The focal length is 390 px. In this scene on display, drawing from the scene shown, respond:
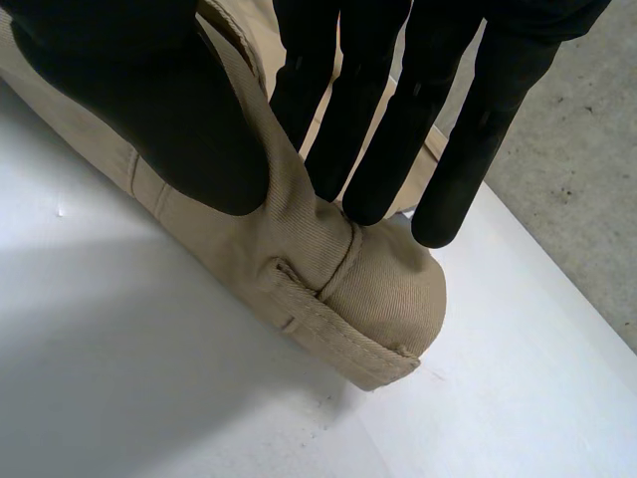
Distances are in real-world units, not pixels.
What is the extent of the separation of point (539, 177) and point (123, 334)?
0.623 m

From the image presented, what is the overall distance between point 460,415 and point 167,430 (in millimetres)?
151

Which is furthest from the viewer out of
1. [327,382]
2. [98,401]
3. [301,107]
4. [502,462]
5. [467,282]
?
[467,282]

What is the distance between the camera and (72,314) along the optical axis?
0.118 metres

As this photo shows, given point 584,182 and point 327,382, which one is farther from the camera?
point 584,182

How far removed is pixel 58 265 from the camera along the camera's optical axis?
12.6 centimetres

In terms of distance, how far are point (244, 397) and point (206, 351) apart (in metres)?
0.021

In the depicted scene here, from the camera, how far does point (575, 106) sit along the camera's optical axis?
0.551 meters

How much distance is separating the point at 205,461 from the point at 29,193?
0.351 ft

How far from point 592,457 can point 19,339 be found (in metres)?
0.330

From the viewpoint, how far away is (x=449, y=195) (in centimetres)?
12.0

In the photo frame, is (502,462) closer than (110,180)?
No

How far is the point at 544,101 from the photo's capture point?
574 millimetres

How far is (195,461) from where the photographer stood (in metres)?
0.113

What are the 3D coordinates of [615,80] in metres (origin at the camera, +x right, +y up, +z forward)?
(0.404, 0.209, 0.522)

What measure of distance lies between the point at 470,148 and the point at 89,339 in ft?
0.419

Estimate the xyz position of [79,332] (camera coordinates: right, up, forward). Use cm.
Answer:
(-7.1, -2.9, 11.6)

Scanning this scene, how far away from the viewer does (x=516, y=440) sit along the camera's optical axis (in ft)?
0.711

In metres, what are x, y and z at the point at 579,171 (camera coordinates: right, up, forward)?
(0.379, 0.091, 0.556)

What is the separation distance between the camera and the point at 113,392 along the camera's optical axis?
11.2cm

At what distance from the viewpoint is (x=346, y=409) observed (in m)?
0.159

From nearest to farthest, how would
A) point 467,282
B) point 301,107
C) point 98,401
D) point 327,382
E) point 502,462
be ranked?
point 98,401 → point 301,107 → point 327,382 → point 502,462 → point 467,282

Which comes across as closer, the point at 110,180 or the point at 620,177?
the point at 110,180
